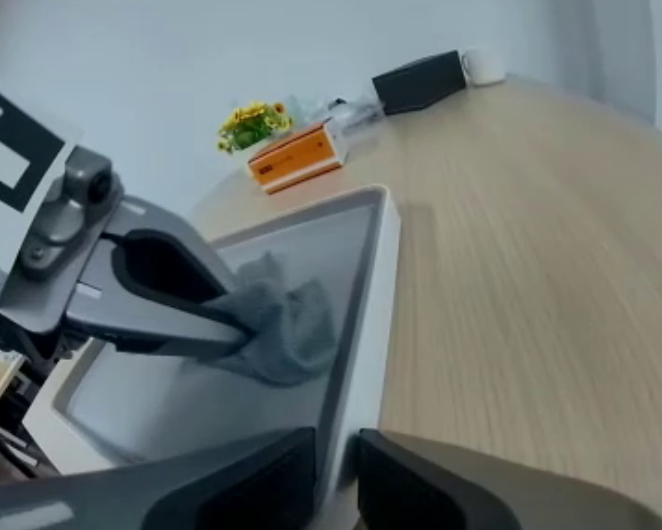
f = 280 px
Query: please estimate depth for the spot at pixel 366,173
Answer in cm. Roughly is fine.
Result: Roughly 39 centimeters from the viewpoint.
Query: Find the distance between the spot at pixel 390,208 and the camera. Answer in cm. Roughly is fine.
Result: Looks like 22 centimeters.
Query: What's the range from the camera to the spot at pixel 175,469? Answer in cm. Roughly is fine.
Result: 6 centimeters.
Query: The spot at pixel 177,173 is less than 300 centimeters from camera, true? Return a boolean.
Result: True
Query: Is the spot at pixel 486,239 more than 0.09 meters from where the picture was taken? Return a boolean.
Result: True
